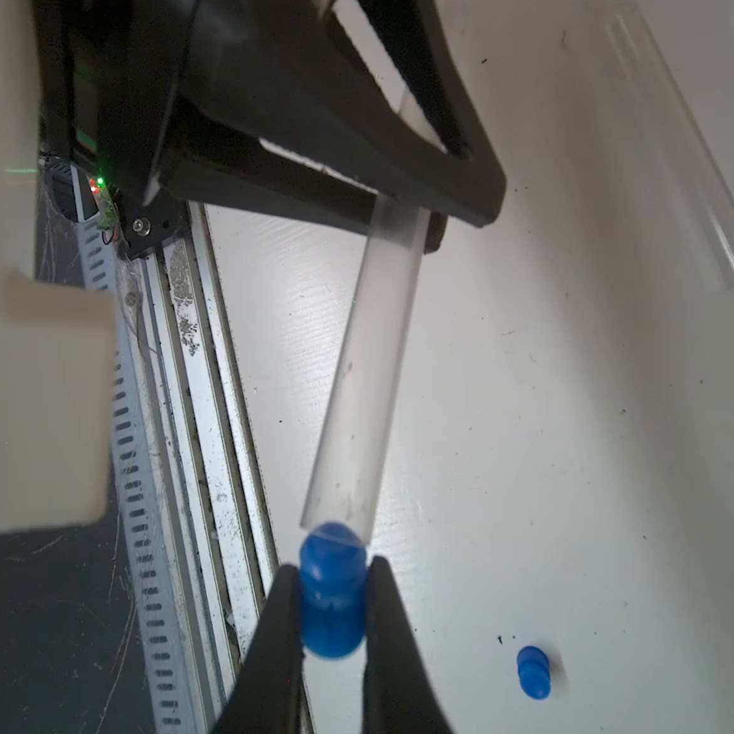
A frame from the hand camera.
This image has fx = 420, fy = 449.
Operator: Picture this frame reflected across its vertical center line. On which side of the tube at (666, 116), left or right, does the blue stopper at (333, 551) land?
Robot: Right
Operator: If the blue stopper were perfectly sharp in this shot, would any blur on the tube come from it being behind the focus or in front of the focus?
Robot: Behind the focus
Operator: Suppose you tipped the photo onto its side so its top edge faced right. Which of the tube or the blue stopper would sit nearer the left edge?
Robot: The blue stopper
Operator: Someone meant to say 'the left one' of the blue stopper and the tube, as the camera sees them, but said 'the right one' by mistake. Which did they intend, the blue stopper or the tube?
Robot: The blue stopper
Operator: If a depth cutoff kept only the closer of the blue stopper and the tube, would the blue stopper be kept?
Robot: Yes
